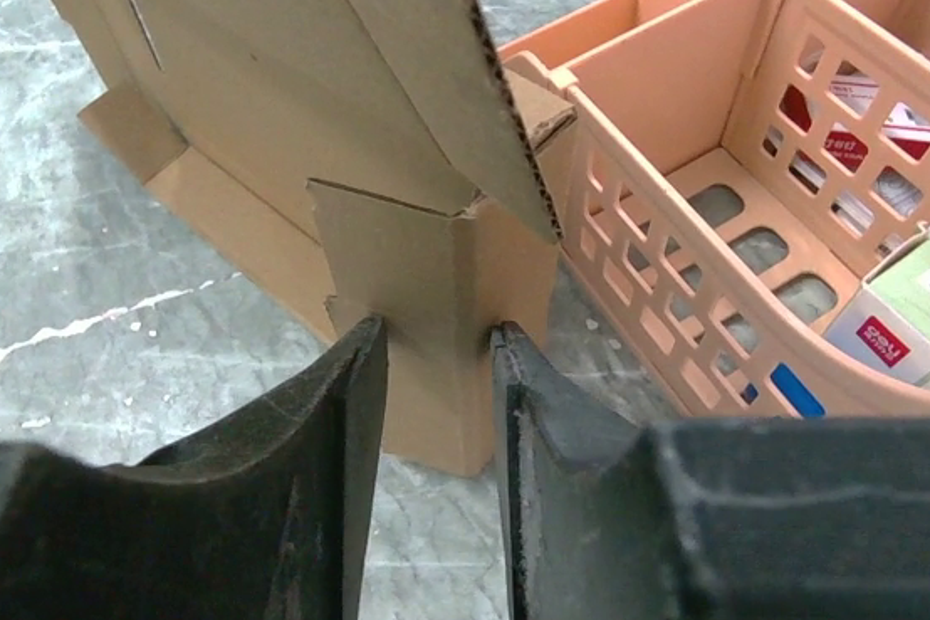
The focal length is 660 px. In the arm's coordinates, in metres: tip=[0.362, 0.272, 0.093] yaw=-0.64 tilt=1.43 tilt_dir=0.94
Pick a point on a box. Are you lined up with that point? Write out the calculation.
Box: pixel (915, 321)
Going straight down, the gripper lands at: (450, 325)
Offset right in the image: about 0.115 m
Offset up in the image: about 0.007 m
Image right, in the arm's axes = (cos(yaw), sin(yaw)) = (cos(-0.64), sin(-0.64)) = (0.802, -0.597)
Image up, in the arm's axes = (-sin(yaw), cos(yaw)) = (0.597, 0.802)
Move = offset right * image right + offset up * image up = 0.115 * (0.802, -0.597) + 0.007 * (0.597, 0.802) = (0.096, -0.063) m
Goal = tip + move = (0.362, 0.272) + (0.096, -0.063) = (0.458, 0.209) m
Distance to move = sqrt(0.096^2 + (-0.063)^2) = 0.115 m
Lined up (within 0.02 m)? 0.115 >= 0.02, so no
